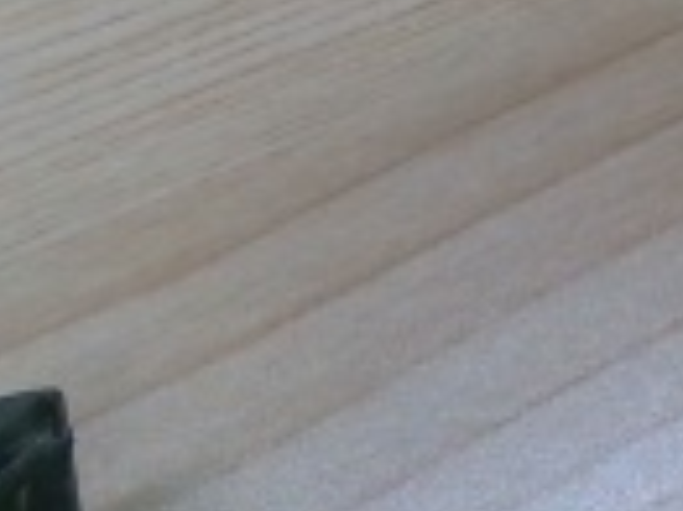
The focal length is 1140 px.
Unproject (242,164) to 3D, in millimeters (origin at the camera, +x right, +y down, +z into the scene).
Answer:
(-10, -10, 129)

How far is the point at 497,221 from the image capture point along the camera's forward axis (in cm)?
12.2

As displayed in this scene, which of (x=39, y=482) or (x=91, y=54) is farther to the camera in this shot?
(x=91, y=54)

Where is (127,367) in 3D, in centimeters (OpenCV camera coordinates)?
(-2.1, 1.2, 11.8)

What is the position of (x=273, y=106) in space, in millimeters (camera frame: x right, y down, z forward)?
(-7, -17, 133)

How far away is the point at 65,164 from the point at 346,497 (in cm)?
5.1

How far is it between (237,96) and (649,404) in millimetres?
59

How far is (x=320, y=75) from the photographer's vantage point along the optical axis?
135mm

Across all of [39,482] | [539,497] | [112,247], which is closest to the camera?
[39,482]

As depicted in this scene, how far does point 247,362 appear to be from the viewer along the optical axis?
11.7cm

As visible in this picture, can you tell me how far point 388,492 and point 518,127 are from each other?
45mm

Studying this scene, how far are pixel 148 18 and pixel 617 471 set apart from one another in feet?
0.254

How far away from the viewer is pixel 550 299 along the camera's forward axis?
0.381 ft

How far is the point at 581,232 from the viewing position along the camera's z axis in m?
0.120

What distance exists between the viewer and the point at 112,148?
0.434 ft

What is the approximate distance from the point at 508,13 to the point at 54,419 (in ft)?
0.253

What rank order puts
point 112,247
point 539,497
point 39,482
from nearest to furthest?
point 39,482 → point 539,497 → point 112,247

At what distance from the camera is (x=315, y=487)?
4.30 inches

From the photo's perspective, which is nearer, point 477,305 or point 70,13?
point 477,305

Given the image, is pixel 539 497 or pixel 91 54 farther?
pixel 91 54

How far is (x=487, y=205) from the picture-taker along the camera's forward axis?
0.123 m

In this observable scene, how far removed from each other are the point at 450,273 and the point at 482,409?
1.6 cm

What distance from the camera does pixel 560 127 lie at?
127 mm
